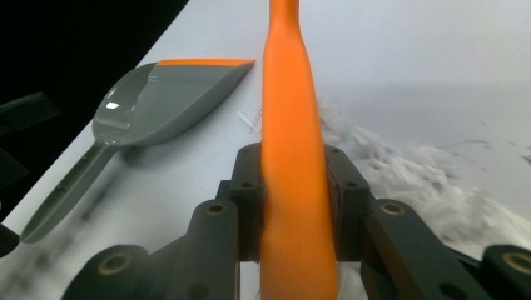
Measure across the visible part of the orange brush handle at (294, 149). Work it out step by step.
True span ≈ 2.0 cm
Edge pixels: (262, 149), (323, 149)
Span in pixels = 323 - 262 = 61 px
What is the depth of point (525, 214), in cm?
12.6
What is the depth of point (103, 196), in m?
0.279
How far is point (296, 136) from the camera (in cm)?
9.0
